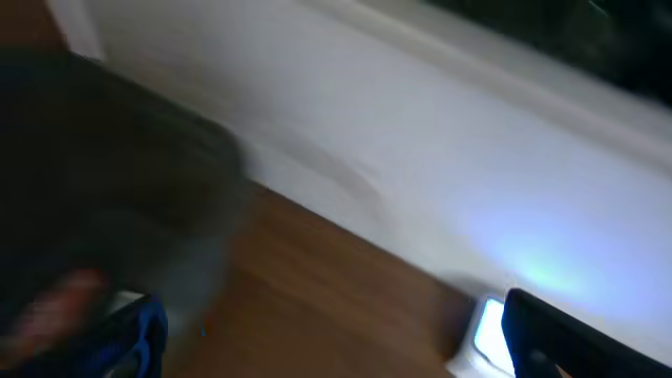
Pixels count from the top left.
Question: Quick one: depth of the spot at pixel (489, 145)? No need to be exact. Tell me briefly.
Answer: Looking through the camera, the spot at pixel (489, 145) is about 39 centimeters away.

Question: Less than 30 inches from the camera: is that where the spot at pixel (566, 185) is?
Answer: Yes

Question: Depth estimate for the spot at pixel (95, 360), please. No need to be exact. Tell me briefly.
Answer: The range from the camera to the spot at pixel (95, 360) is 7 centimeters.

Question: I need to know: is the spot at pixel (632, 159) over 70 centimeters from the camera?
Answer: No

